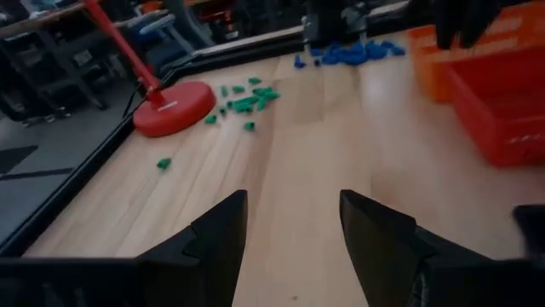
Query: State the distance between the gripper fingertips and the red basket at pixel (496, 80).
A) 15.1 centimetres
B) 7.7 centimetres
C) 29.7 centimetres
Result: C
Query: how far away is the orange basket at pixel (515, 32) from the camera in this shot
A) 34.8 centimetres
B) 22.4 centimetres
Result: A
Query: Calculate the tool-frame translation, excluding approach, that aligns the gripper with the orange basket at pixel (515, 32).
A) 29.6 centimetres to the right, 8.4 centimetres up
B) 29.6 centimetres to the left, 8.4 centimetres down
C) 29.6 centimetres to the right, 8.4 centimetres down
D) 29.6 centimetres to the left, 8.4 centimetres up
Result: A
